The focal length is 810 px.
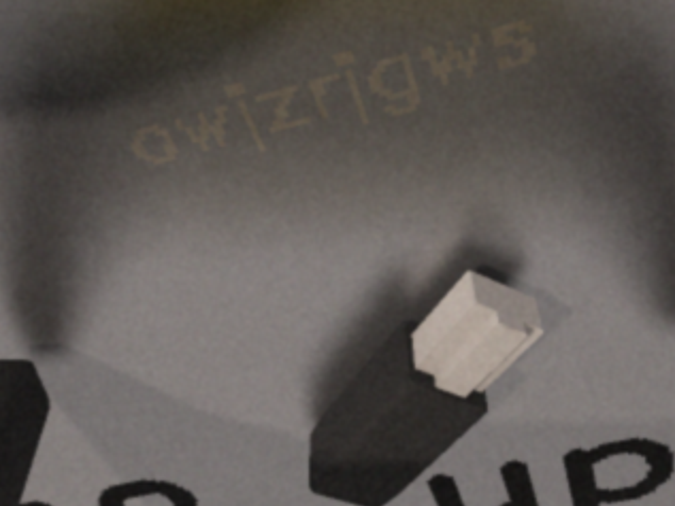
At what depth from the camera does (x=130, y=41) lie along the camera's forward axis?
9.3 centimetres

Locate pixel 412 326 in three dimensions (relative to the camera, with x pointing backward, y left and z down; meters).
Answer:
(-0.121, -0.011, 0.011)

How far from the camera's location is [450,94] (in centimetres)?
9.7

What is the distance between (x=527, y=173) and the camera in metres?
0.10

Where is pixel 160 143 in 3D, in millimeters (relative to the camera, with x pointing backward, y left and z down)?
(-102, 21, -13)

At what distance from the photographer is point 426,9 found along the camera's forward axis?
0.09 meters

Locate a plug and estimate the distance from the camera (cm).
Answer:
(420, 392), 11.3 cm

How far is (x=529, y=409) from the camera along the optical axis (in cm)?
13.7

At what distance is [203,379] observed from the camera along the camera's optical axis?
13.1cm

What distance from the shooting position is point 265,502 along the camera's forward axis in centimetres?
15.6

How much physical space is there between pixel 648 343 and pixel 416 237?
0.04m

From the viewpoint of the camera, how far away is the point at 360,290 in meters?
0.12

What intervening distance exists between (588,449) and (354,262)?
0.207 ft
